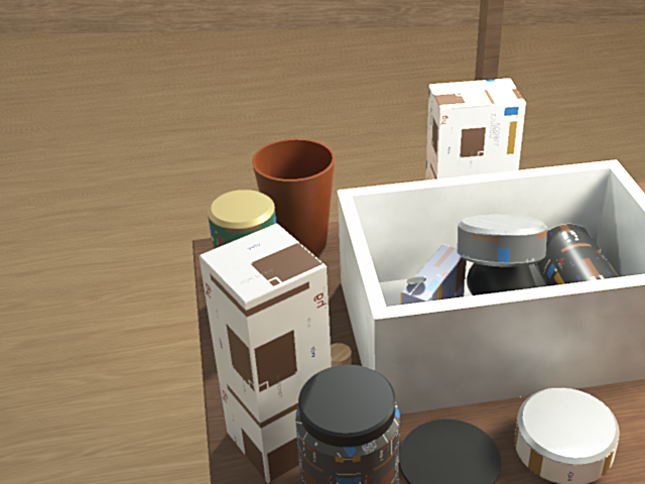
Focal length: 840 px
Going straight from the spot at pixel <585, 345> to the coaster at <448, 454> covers 6.2 inches.
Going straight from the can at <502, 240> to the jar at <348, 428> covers 10.2 inches.
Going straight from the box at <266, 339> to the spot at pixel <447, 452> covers 8.3 inches.
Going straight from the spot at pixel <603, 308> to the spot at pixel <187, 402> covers 57.6 inches.
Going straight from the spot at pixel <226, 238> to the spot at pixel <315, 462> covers 10.9 inches.
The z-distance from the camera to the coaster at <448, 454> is 28.5 inches.
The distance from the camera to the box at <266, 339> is 24.7 inches.
